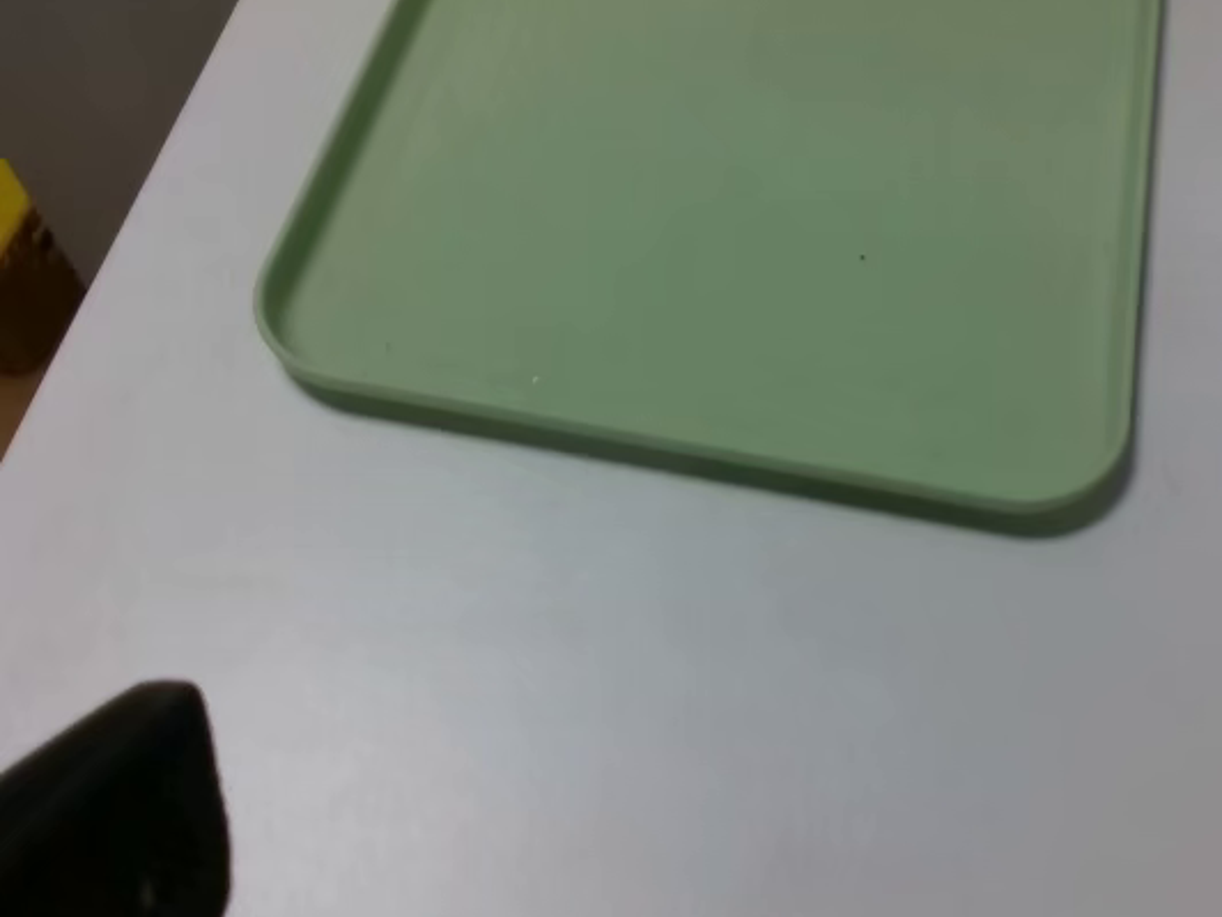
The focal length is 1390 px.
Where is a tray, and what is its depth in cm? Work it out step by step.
Pixel: (726, 168)
Endpoints: (333, 136), (1146, 195)
Size in the image = √((1146 − 333)² + (195 − 136)²) = 815 px
True size ≈ 25.6 cm
Distance from the camera = focal length × true size ÷ size in the image = 1390 × 25.6 ÷ 815 = 43.7 cm
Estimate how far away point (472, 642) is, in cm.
35.7
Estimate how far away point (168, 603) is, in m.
0.363
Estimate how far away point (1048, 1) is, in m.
0.489
